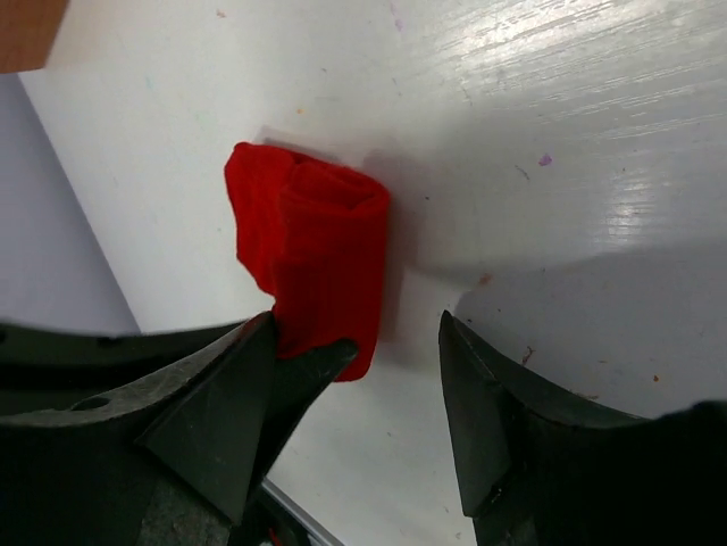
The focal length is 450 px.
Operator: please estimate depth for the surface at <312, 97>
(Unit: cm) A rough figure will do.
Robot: Around 16 centimetres
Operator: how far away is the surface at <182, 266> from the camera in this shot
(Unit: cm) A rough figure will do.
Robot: Around 36 centimetres
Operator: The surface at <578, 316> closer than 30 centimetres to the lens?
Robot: Yep
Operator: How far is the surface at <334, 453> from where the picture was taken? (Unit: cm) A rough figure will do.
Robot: Around 28 centimetres
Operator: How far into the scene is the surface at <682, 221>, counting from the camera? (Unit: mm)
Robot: Around 91 millimetres
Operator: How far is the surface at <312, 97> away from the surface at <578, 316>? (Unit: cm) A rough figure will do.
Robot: Around 11 centimetres
